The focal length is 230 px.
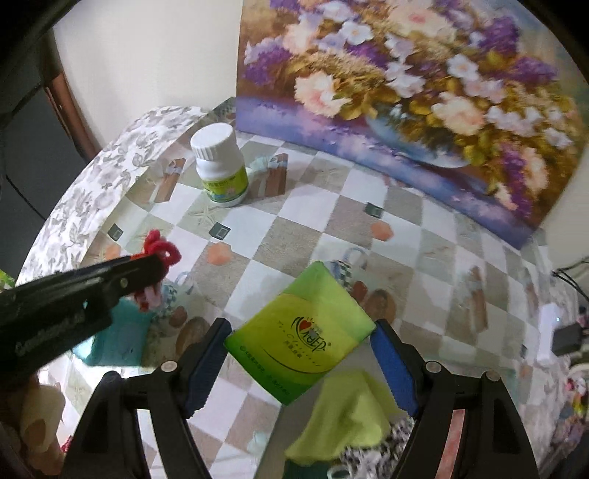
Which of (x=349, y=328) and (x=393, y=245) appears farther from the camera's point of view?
(x=393, y=245)

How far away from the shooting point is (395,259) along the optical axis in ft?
0.850

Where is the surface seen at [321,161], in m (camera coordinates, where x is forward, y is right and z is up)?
(0.330, 0.036, 0.154)

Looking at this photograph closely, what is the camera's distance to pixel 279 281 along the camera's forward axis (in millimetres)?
246

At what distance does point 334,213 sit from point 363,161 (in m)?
0.117

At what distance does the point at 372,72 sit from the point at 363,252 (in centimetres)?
24.9

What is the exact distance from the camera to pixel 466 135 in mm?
215

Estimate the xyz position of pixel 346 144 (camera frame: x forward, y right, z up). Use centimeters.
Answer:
(31.5, 7.5, 18.0)

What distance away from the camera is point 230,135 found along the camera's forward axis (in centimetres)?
20.5

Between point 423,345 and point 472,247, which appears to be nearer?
point 423,345

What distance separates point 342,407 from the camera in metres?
0.153

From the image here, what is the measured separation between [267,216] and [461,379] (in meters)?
0.263

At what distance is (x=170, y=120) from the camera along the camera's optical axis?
40.4 cm

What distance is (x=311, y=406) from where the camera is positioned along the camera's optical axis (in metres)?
0.187

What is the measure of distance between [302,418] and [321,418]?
0.042 meters

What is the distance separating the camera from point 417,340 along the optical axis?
21.8cm

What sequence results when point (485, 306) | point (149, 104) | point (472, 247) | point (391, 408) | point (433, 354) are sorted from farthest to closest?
point (149, 104) > point (472, 247) > point (485, 306) > point (433, 354) > point (391, 408)

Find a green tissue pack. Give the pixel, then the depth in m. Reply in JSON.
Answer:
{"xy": [300, 331], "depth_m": 0.100}

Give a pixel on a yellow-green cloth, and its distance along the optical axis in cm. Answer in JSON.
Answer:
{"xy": [346, 412], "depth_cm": 15.2}
